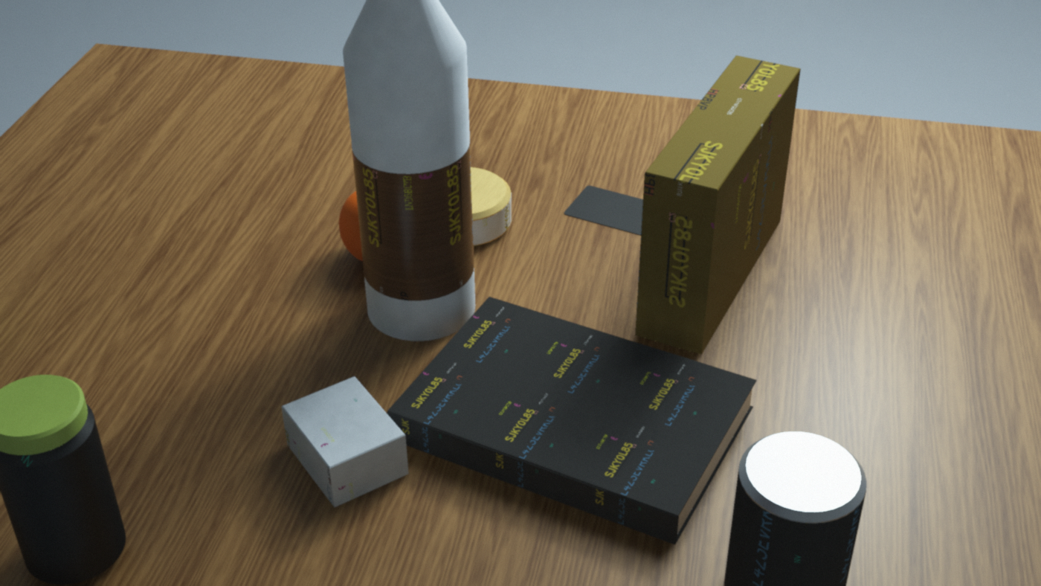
From the lens, the can located at column 795, row 513 is about 74.8 cm away.
Along the camera's viewing axis, the jar located at column 57, row 481 is 79.3 cm out.
Of the two, the card located at column 607, row 209 and the box located at column 345, row 441, the one nearest the camera is the box.
Between the spot at column 524, row 206 and the spot at column 230, row 523, the one lying at greater depth is the spot at column 524, row 206.
